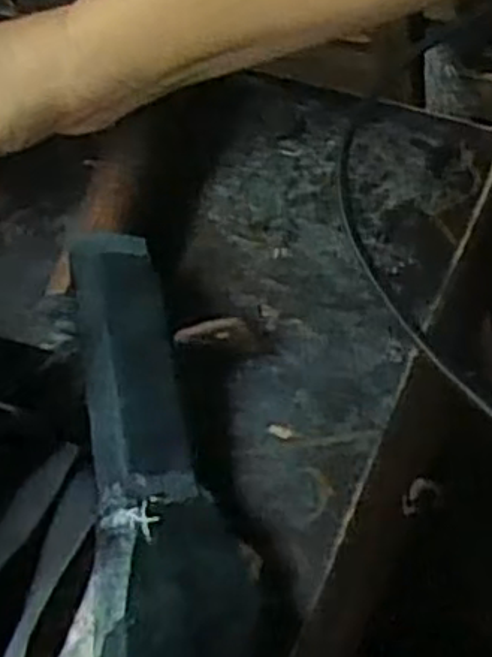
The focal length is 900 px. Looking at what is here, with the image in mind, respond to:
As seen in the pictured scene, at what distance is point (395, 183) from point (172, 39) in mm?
106

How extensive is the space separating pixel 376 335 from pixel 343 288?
25 millimetres

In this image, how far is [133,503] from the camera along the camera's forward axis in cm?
29.8

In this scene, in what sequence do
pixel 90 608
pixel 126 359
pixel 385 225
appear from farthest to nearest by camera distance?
1. pixel 385 225
2. pixel 126 359
3. pixel 90 608

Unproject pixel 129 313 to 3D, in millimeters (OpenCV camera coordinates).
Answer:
(-40, -6, 331)

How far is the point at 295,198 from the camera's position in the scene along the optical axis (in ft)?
1.231

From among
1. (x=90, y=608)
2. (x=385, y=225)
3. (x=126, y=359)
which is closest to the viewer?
(x=90, y=608)

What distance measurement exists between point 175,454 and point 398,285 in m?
0.104

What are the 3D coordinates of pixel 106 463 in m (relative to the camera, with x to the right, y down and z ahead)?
(-0.043, 0.042, 0.310)

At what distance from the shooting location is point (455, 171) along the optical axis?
363mm

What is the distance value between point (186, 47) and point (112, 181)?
61 millimetres

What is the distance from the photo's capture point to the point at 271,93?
40.7 centimetres

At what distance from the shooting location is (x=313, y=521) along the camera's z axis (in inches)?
12.04

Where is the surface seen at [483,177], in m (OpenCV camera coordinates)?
(0.098, -0.062, 0.357)

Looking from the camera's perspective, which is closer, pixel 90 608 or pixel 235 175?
pixel 90 608

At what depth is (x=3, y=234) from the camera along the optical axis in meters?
0.404

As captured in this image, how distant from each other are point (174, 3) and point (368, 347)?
148 mm

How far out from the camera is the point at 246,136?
39.5 centimetres

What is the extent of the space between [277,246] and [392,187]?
0.054 m

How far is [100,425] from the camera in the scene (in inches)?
12.46

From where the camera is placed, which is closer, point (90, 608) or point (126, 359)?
point (90, 608)

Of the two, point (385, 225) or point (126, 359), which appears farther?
point (385, 225)

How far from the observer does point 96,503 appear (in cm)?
30.3
